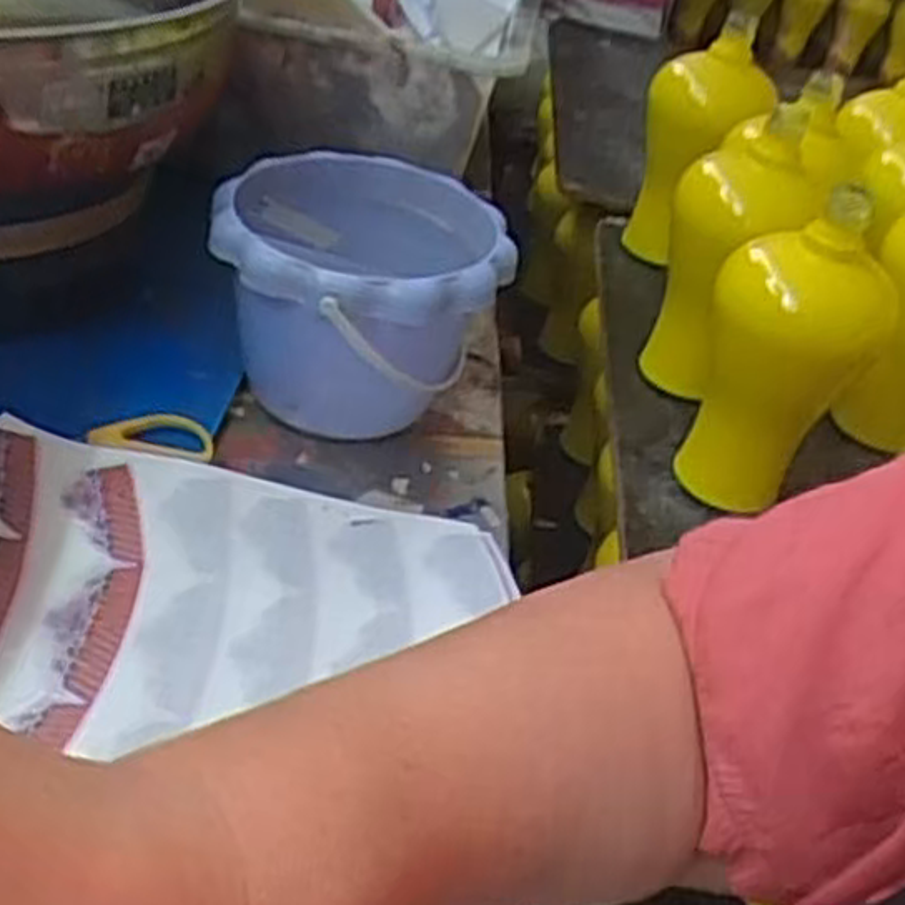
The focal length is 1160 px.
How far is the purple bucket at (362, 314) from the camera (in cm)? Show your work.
Endpoints: (207, 249), (518, 249)
Physical size ≈ 17.2 cm
Size in the image = 518 - 207 = 311 px
Distance = focal length · physical size / size in the image = 1160 · 17.2 / 311 = 64.2 cm
